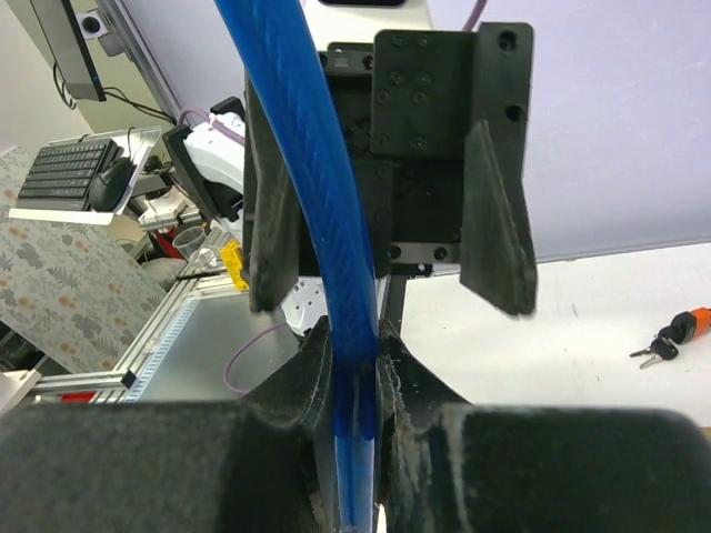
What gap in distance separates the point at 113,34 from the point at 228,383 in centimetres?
62.1

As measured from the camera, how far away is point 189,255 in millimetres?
1144

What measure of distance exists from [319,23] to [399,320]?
0.64 metres

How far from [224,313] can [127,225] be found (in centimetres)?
232.8

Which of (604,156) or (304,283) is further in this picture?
(604,156)

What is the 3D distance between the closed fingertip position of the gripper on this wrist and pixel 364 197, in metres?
0.06

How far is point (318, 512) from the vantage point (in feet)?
0.23

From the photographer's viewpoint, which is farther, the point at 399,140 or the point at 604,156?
the point at 604,156

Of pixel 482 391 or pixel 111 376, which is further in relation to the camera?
pixel 111 376

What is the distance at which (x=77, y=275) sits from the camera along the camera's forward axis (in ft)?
7.03

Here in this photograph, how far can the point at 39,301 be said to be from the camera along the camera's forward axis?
1.95 meters

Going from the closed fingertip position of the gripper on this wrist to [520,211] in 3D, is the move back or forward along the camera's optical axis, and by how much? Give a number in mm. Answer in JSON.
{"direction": "back", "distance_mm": 28}

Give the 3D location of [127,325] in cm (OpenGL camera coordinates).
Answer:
(-125.2, -29.3, -232.9)

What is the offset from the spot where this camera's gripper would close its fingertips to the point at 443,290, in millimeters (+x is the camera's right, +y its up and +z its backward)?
(159, -17, -669)

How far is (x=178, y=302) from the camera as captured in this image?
3.494 feet

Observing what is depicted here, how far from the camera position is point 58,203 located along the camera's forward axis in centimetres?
81.1

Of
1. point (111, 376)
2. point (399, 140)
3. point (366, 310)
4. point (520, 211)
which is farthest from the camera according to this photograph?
point (111, 376)

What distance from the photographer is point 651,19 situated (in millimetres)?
589

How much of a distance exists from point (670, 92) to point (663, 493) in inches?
31.75

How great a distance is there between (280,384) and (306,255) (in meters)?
0.10

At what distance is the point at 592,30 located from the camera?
1.992 feet

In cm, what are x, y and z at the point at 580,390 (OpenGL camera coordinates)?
(29.8, -16.0, -58.2)

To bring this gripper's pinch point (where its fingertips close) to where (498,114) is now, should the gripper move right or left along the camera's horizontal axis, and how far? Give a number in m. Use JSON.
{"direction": "right", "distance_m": 0.049}

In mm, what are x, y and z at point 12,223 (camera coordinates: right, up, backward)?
(-1551, 214, -1922)

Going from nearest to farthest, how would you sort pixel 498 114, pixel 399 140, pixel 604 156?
pixel 498 114, pixel 399 140, pixel 604 156

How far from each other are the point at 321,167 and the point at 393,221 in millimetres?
110

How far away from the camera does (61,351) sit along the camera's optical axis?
1983mm
